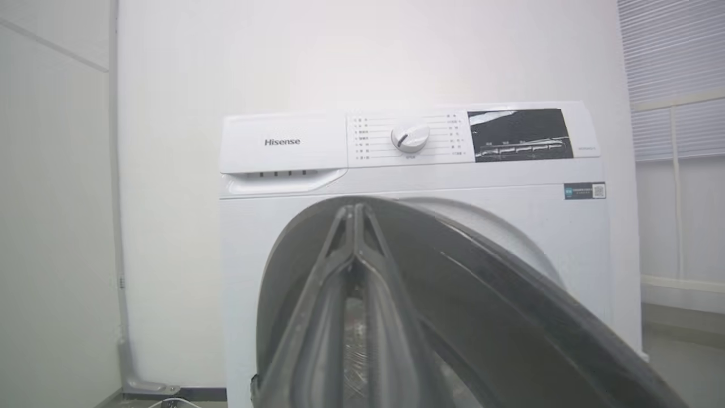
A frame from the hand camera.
Q1. Relative to the camera, is the point at (436, 69) farther off than the point at (251, 189)?
A. Yes
B. No
A1. A. Yes

Q2. what depth is the point at (410, 113) at
A. 19.9 cm
B. 94.0 cm
C. 43.2 cm
A2. C. 43.2 cm

Q3. What is the distance between the camera and the point at (355, 63)?
A. 92.6 cm
B. 50.3 cm
A3. A. 92.6 cm

Q4. Estimate the distance from the camera to the point at (207, 362).
A. 100.2 cm
B. 176.6 cm
C. 311.4 cm
D. 549.0 cm
A4. A. 100.2 cm

